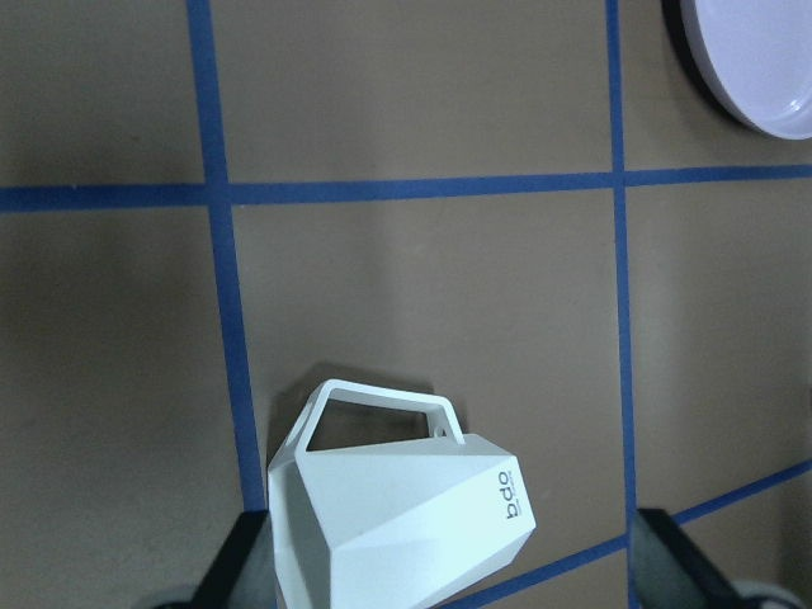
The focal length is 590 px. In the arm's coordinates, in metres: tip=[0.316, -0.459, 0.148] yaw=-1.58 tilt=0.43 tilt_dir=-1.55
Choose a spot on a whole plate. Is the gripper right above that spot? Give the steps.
Whole plate: pixel (751, 45)
Where the gripper would land: (326, 410)
Gap right in the image ≈ 0.313 m
Gap up in the image ≈ 0.211 m
Image right, in the arm's axes = (cos(yaw), sin(yaw)) = (cos(-1.58), sin(-1.58)) = (-0.009, -1.000)
Image up, in the arm's axes = (-sin(yaw), cos(yaw)) = (1.000, -0.009)
Move = gap right × image right + gap up × image up = 0.313 × (-0.009, -1.000) + 0.211 × (1.000, -0.009) = (0.208, -0.315) m
Goal = tip + move = (0.316, -0.459) + (0.208, -0.315) = (0.524, -0.774) m
Length of the move = √(0.208² + (-0.315)²) = 0.377 m
Lined up (within 0.02 m)? 0.377 ≥ 0.02, so no
